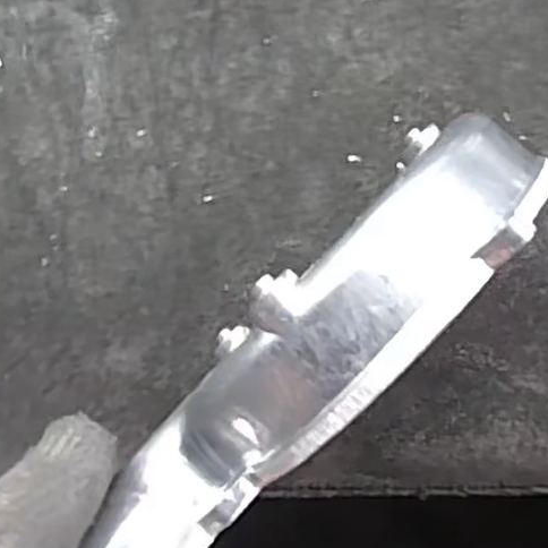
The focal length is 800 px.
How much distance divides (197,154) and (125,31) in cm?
6.1

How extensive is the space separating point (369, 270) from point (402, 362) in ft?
0.07

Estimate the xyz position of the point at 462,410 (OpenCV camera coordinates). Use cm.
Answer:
(7.7, 5.6, 31.6)

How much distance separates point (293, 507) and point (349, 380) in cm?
29.0

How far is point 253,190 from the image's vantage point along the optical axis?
0.33 metres

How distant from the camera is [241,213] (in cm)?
33.3

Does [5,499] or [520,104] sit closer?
[5,499]

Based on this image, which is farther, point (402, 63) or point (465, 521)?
point (465, 521)

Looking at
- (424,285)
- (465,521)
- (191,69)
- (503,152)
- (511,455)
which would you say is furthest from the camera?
(465,521)

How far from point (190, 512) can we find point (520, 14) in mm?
241

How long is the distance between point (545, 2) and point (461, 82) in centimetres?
4.8

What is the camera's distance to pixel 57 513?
7.64 inches

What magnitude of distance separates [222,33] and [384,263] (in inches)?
7.86

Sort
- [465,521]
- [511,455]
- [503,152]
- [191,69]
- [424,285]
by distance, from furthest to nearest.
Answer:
[465,521]
[191,69]
[511,455]
[503,152]
[424,285]

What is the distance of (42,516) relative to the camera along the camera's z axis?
19.1 cm

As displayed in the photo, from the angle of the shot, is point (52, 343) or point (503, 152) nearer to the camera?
point (503, 152)

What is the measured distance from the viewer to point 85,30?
1.159 feet

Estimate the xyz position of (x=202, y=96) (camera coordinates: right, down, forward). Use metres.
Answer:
(-0.029, -0.074, 0.344)

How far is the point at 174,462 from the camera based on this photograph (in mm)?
222

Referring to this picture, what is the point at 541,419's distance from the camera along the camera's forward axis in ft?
1.02

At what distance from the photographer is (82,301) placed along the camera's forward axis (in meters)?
0.34

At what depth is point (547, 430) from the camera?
31.0 cm

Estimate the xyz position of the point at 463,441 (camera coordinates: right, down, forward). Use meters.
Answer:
(0.077, 0.068, 0.314)
